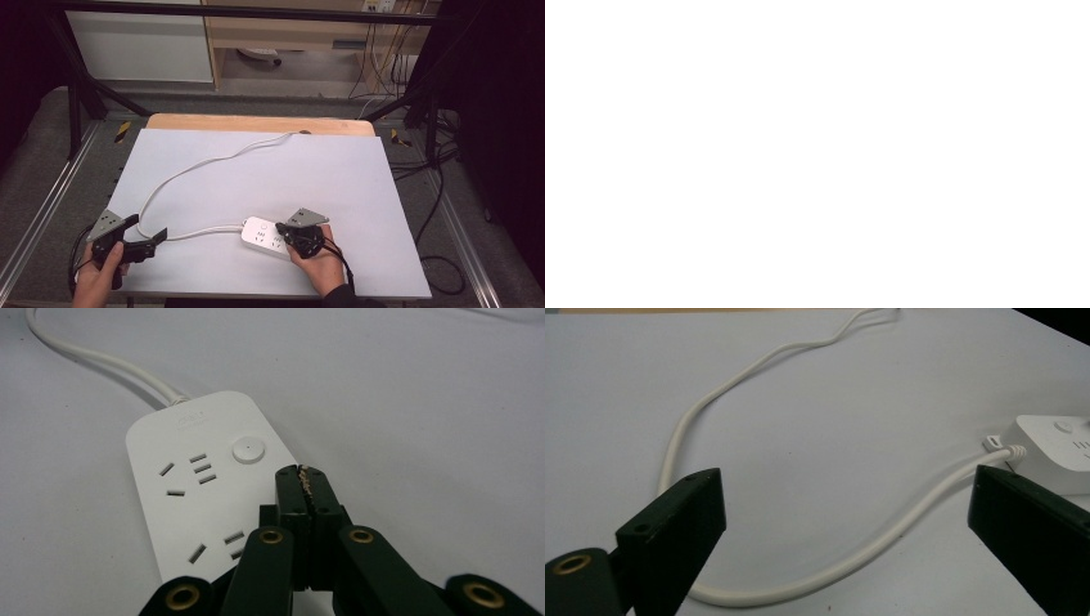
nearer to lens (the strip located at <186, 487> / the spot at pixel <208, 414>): the strip located at <186, 487>
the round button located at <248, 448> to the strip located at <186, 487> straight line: 32 mm
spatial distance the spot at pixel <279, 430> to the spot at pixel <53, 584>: 139 mm
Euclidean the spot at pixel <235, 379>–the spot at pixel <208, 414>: 79 mm
